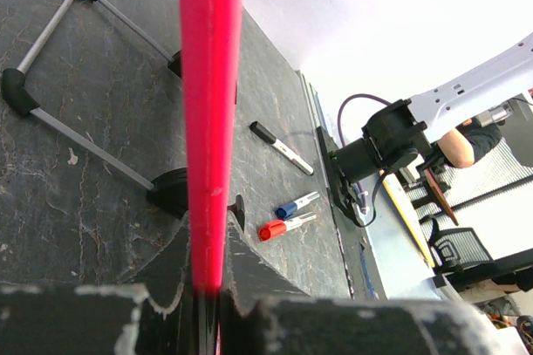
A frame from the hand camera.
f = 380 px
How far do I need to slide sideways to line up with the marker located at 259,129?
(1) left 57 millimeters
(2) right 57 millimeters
(2) right 57 millimeters
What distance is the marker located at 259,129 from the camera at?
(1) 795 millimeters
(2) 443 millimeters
(2) 443 millimeters
